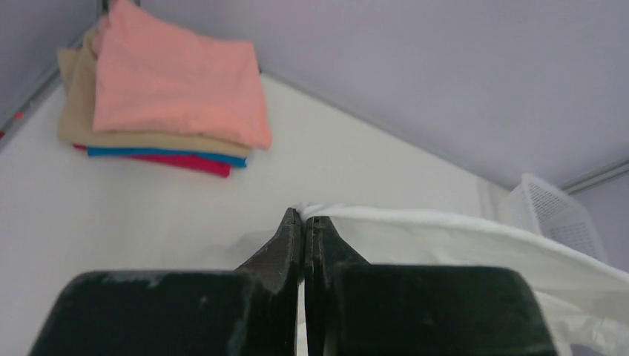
What depth would a depth sensor at the camera report for the folded tees at (170, 97)?

Roughly 0.424 m

What distance is the point at (66, 55) from the camera at?

Roughly 0.470 m

which one closer to camera, the point at (50, 62) or the point at (135, 223)?

The point at (135, 223)

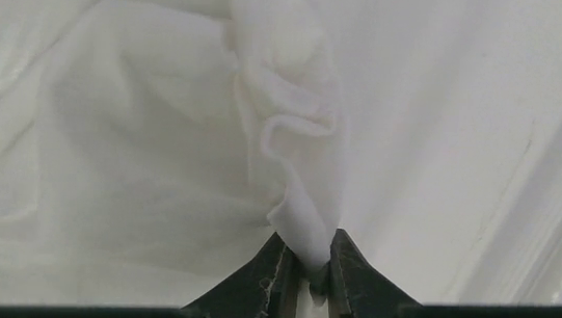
What depth would a depth sensor at the camera report for the white cloth at (293, 141)?

Roughly 0.152 m

What distance is the point at (478, 212) from the camera at?

Roughly 0.202 m

which one closer to camera, the point at (159, 50) or the point at (373, 180)?

The point at (159, 50)

